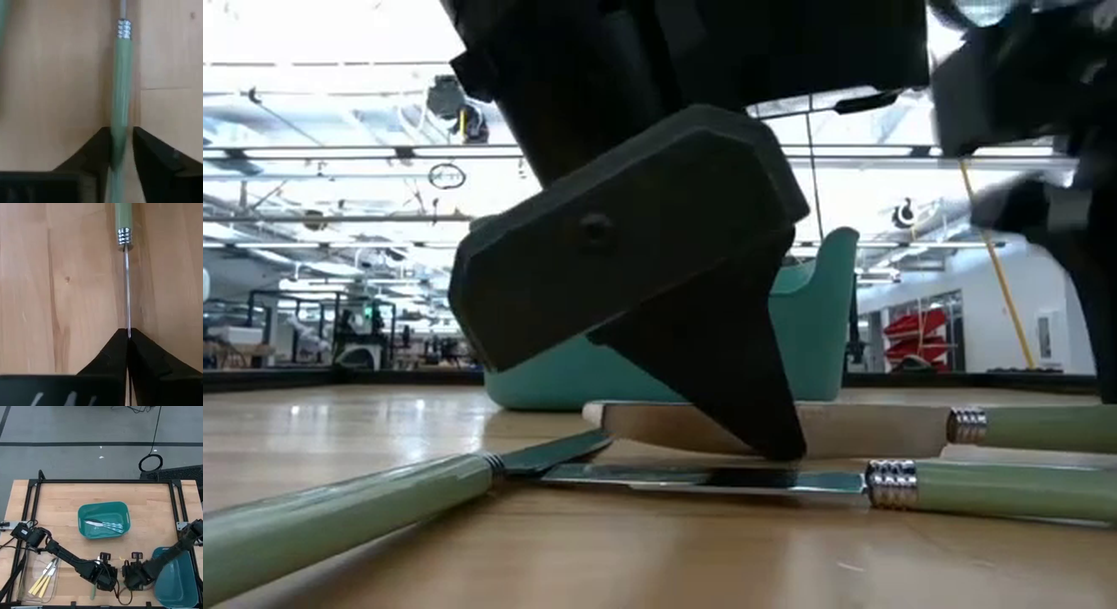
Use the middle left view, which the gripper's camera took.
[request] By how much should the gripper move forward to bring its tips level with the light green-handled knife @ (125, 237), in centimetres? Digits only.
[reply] 0.8
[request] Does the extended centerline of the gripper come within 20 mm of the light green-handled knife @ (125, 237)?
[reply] No.
